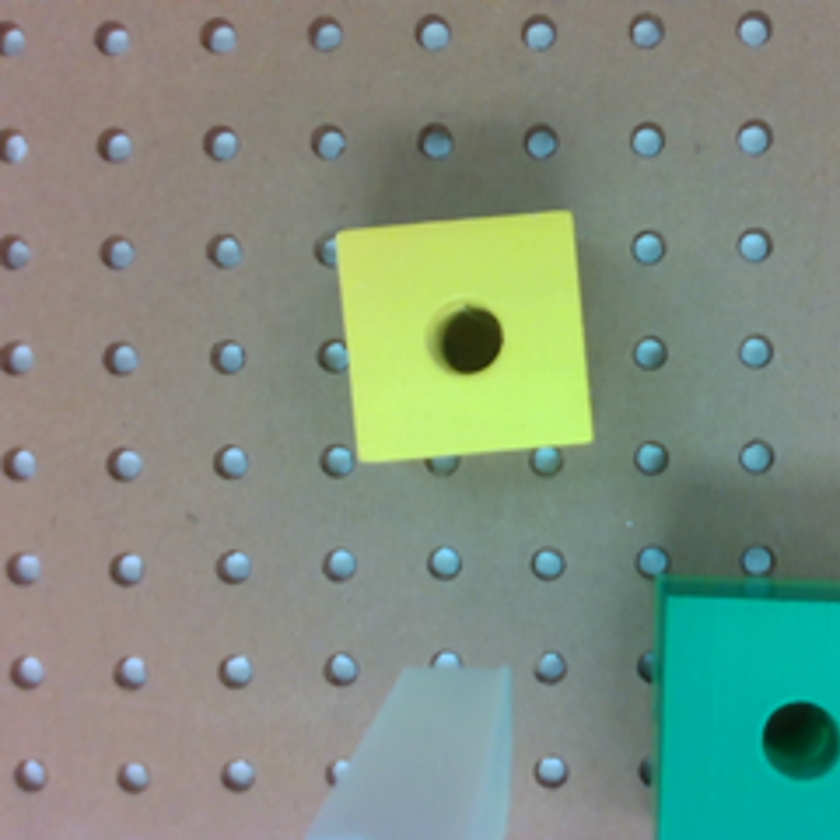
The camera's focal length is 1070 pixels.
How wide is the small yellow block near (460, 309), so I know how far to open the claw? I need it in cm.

4.9cm.

